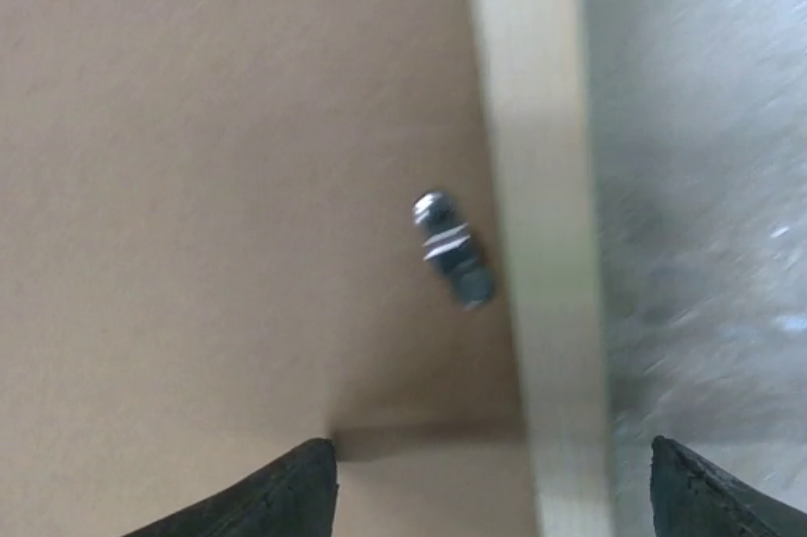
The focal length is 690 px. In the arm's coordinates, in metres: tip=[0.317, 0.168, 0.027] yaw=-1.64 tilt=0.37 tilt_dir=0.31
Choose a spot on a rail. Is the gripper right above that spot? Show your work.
Rail: at (536, 186)
Spot straight below the gripper: (491, 425)
Gap right in the picture ≈ 0.009 m
Gap up in the picture ≈ 0.057 m
Picture right, in the arm's axes = (cos(yaw), sin(yaw)) = (cos(-1.64), sin(-1.64)) = (-0.069, -0.998)
Picture up, in the arm's axes = (-sin(yaw), cos(yaw)) = (0.998, -0.069)
Move = gap right × picture right + gap up × picture up = 0.009 × (-0.069, -0.998) + 0.057 × (0.998, -0.069) = (0.056, -0.013) m
New position = tip + move = (0.317, 0.168) + (0.056, -0.013) = (0.373, 0.155) m
Distance to move = √(0.056² + (-0.013)²) = 0.057 m
Lined up (within 0.02 m)? 0.057 ≥ 0.02, so no
